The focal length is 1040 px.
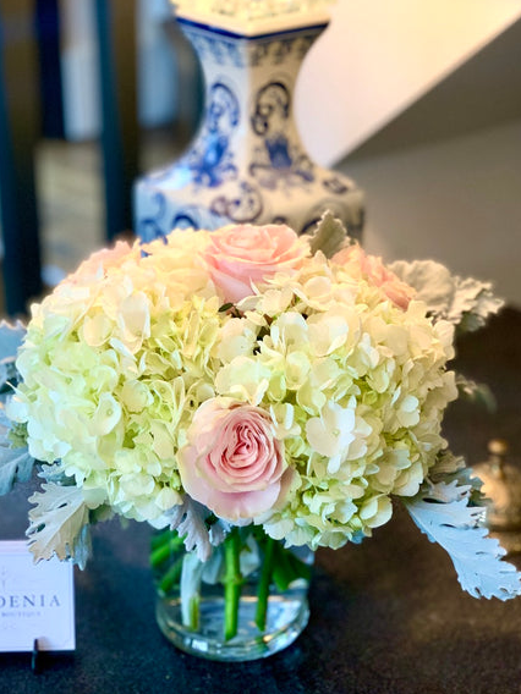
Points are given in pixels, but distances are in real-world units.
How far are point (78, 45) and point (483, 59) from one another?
9.81 ft

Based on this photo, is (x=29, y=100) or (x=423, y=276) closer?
(x=423, y=276)

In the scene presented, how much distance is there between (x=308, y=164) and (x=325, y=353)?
1.72 feet

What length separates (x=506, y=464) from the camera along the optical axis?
1215mm

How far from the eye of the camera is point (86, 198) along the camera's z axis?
3.48 m

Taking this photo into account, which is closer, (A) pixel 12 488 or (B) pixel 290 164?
(A) pixel 12 488

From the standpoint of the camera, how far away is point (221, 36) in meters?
1.12

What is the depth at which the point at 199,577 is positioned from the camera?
94 cm

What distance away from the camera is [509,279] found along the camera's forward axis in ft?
5.92

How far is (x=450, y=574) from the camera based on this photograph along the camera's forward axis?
1.10 meters

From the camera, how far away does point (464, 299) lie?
96 cm

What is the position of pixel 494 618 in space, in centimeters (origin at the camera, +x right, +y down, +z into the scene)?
(23, 27, 104)

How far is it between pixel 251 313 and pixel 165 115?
3702mm

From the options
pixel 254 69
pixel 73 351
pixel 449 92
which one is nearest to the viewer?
pixel 73 351

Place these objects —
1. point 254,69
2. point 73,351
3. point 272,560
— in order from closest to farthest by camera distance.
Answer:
point 73,351, point 272,560, point 254,69

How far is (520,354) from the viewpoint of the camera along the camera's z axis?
155cm

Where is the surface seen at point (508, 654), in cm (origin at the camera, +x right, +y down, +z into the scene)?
(23, 29, 99)

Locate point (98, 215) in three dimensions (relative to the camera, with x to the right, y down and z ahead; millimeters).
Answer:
(-518, -420, 3300)

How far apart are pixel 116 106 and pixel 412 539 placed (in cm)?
105

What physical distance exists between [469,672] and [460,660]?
0.6 inches

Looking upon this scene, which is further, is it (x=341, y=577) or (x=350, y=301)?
(x=341, y=577)

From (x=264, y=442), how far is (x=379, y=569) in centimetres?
43

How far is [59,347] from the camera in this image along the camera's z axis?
2.49 feet
